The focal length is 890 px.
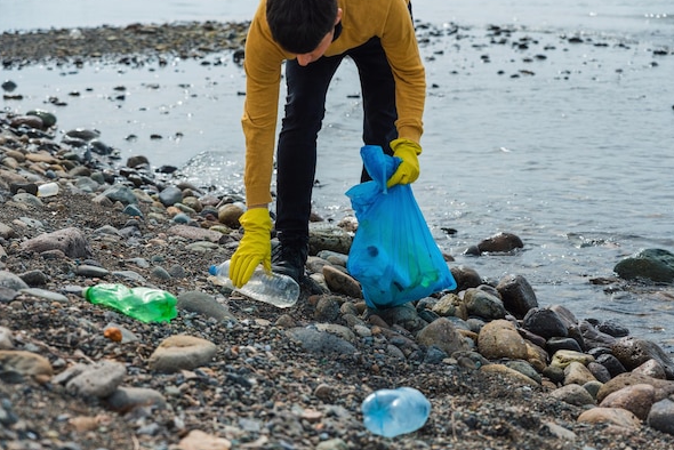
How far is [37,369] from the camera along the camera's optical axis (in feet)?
8.64

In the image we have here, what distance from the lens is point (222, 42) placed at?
1857cm

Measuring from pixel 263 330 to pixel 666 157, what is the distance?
6.47 metres

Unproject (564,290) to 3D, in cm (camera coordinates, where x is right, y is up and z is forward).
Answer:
(145, -42, 566)

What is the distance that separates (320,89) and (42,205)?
238 centimetres

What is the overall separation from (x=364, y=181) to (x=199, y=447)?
8.13 ft

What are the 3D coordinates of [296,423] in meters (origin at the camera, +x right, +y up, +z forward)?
(-0.12, -0.61, 2.73)

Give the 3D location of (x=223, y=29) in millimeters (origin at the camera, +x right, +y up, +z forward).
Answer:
(-2624, 4522, 20488)

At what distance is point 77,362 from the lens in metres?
2.84

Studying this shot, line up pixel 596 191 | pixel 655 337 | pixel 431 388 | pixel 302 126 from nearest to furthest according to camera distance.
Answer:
1. pixel 431 388
2. pixel 302 126
3. pixel 655 337
4. pixel 596 191

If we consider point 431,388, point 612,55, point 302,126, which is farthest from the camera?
point 612,55

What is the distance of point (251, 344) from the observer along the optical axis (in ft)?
11.3

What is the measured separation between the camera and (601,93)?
12640 millimetres

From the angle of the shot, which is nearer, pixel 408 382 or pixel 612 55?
pixel 408 382

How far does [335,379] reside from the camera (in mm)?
3303

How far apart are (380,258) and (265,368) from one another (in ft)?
3.32

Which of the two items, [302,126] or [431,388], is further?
[302,126]

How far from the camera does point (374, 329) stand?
13.0 ft

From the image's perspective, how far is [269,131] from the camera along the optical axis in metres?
3.97

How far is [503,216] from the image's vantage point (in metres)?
7.07

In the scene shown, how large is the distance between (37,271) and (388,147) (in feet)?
5.76

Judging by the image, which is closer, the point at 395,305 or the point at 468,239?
the point at 395,305

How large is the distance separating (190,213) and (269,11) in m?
3.46
